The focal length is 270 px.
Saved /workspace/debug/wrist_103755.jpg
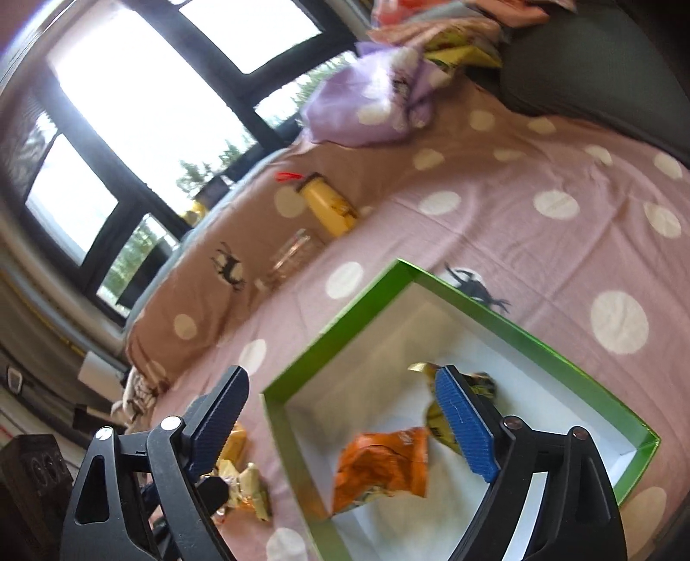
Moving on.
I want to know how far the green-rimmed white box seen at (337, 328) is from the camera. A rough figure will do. 26 centimeters
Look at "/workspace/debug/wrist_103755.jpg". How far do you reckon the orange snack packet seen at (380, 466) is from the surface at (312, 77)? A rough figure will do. 140 centimeters
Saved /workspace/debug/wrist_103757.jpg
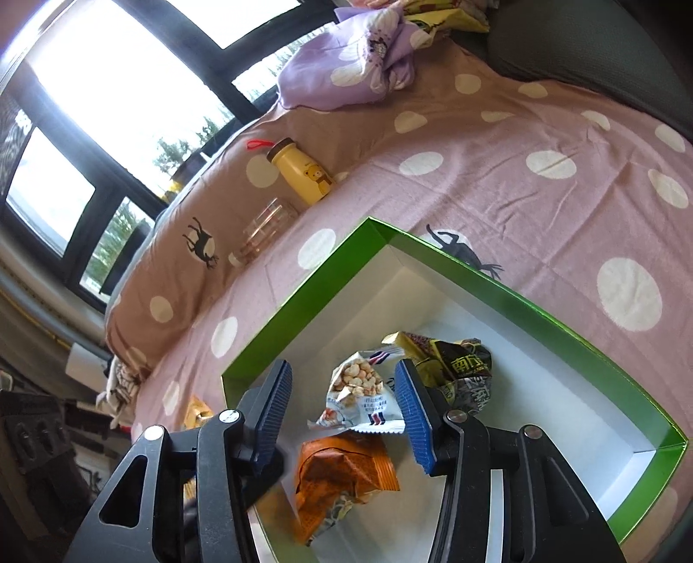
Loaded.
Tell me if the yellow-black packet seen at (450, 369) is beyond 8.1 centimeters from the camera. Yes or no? yes
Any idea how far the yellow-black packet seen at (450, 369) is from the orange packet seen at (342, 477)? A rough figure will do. 9 centimeters
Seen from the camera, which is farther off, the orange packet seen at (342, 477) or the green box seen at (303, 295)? the green box
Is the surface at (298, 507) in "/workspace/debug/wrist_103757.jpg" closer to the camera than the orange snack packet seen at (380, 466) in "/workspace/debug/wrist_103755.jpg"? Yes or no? yes
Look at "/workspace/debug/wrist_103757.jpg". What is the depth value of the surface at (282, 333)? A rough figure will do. 23 centimeters
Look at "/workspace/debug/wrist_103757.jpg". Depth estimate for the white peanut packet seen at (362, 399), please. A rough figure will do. 16 centimeters
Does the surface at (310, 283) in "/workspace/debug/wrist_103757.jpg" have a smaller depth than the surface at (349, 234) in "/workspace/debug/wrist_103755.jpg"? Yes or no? yes
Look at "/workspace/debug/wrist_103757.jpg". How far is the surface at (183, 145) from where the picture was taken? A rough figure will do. 89 centimeters
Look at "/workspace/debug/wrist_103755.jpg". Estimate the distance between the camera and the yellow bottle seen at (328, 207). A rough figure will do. 49 centimeters
